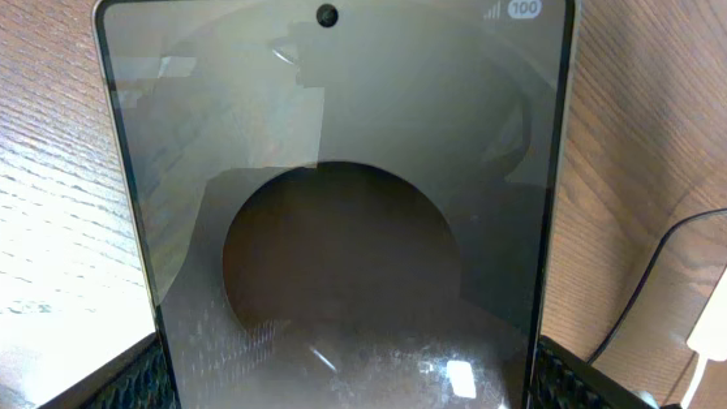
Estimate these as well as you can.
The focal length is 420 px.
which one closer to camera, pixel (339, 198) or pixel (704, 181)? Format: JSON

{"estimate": "pixel (339, 198)"}

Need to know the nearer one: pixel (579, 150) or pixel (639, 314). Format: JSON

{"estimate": "pixel (579, 150)"}

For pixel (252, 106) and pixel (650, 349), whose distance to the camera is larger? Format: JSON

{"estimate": "pixel (650, 349)"}

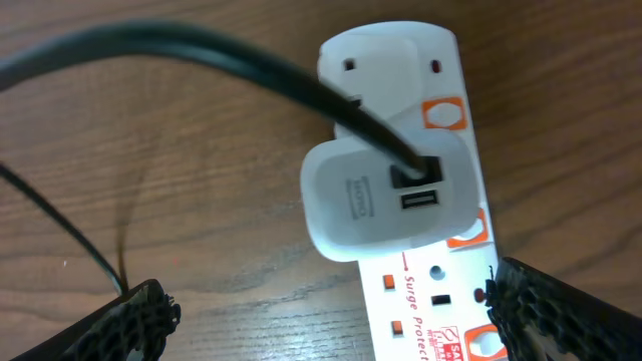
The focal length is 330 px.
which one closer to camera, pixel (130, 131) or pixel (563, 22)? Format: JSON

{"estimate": "pixel (563, 22)"}

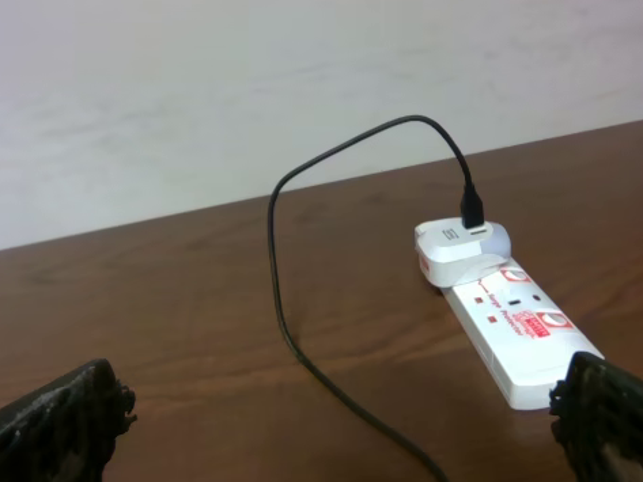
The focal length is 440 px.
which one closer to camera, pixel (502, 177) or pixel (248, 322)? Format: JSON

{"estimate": "pixel (248, 322)"}

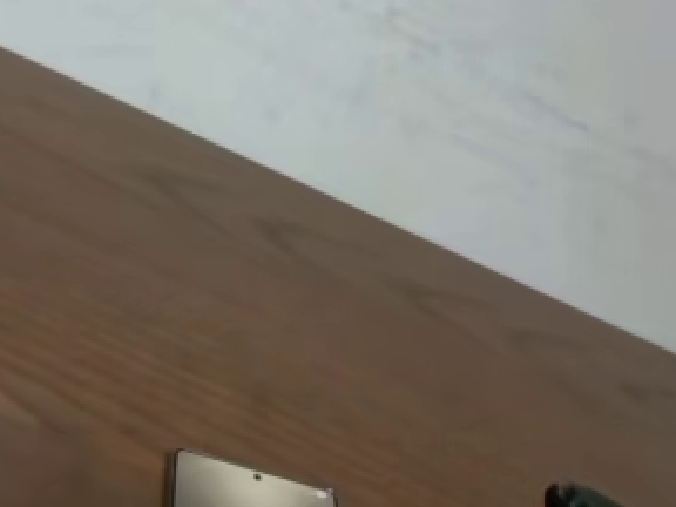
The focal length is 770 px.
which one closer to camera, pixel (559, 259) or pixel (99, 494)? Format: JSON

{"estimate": "pixel (99, 494)"}

